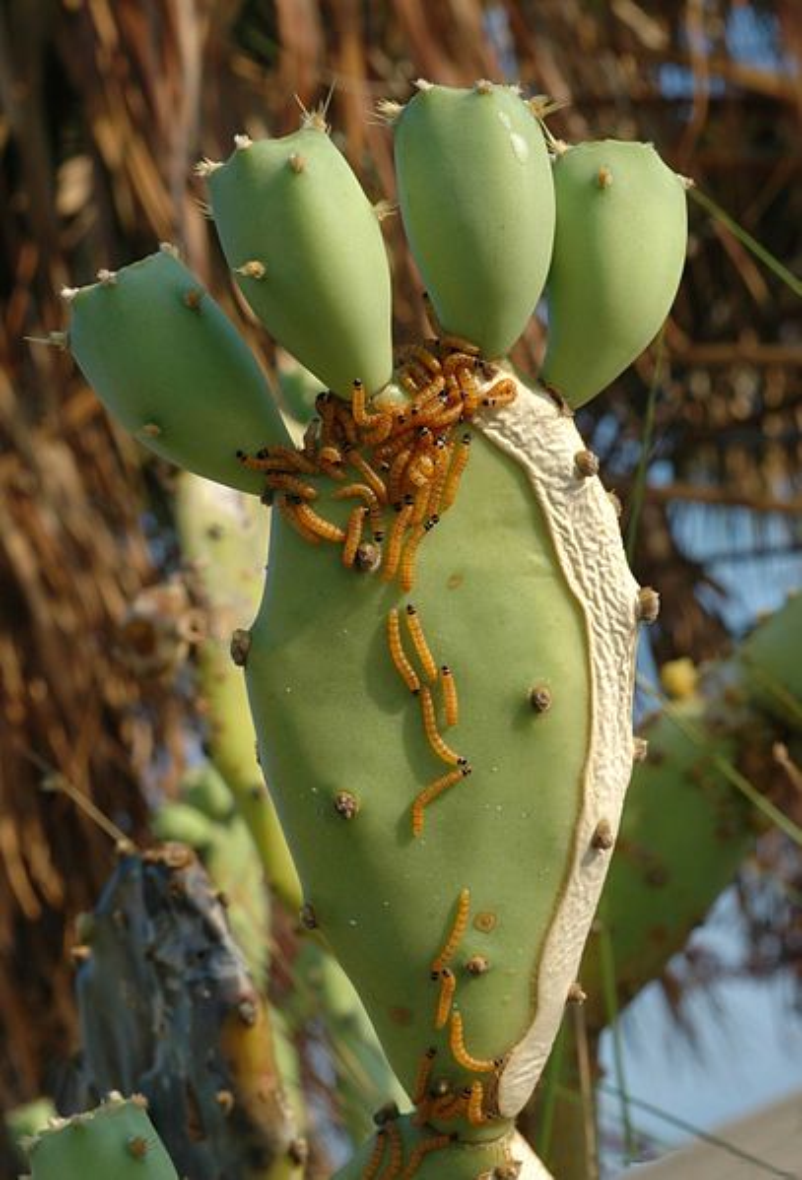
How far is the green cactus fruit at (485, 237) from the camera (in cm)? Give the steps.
Edge pixels: (469, 87), (495, 359)
True size ≈ 7.2 cm
Apparent size = √((495 − 469)² + (359 − 87)²) = 273 px
Focal length ≈ 5150 px
Distance = focal length × true size / apparent size = 5150 × 7.2 / 273 = 135.8 cm
